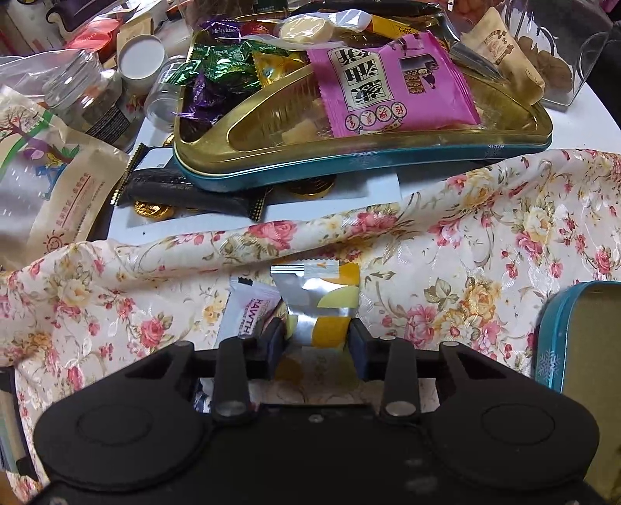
Q: For this image, determine the depth of the white wrapper at [248, 307]. I need it in inches.
A: about 6.7 in
Q: Does the gold tin tray at [349, 155] sit beyond the 10 in mark from the camera?
A: no
Q: Tell me how far into the scene the smooth pink packet at [392, 85] sits, measured from the camera. I need it in inches.
A: about 6.1 in
Q: Find which of the spot at [191, 350] and the silver foil packet at [318, 298] lies farther from the camera.
A: the silver foil packet at [318, 298]
Q: How do the spot at [346, 451] and the glossy floral cloth at [465, 253] compare, which is closer to the camera?
A: the spot at [346, 451]
Q: In this photo, does the black ridged-edge bar at [186, 190] lie less than 3 in from the point the shot was taken from?
A: no
Q: Quick one: depth of the spot at [450, 66], in inches?
A: about 6.1 in
